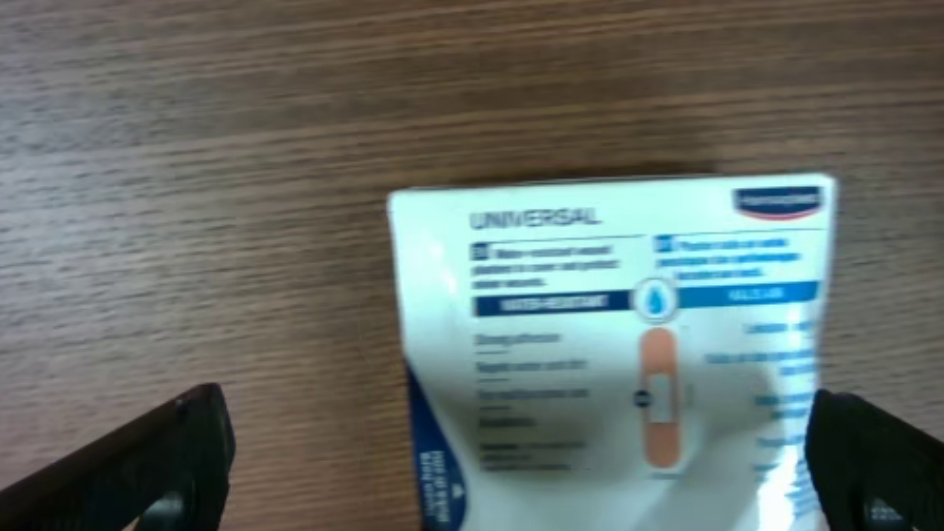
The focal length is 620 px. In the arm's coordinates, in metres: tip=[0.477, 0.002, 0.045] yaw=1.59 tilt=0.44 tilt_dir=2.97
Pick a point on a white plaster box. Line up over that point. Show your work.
White plaster box: pixel (617, 335)
Spot straight below the gripper: (527, 391)
Gap right in the picture ≈ 0.015 m
Gap up in the picture ≈ 0.010 m
Picture right, in the arm's axes = (cos(yaw), sin(yaw)) = (cos(1.59), sin(1.59)) = (-0.019, 1.000)
Picture up, in the arm's axes = (-sin(yaw), cos(yaw)) = (-1.000, -0.019)
Move = gap right × picture right + gap up × picture up = 0.015 × (-0.019, 1.000) + 0.010 × (-1.000, -0.019) = (-0.010, 0.015) m
Target = tip + move = (0.477, 0.002) + (-0.010, 0.015) = (0.467, 0.017) m
Length of the move = √((-0.010)² + 0.015²) = 0.018 m
Lined up to begin with (within 0.02 m)? 0.018 < 0.02, so yes
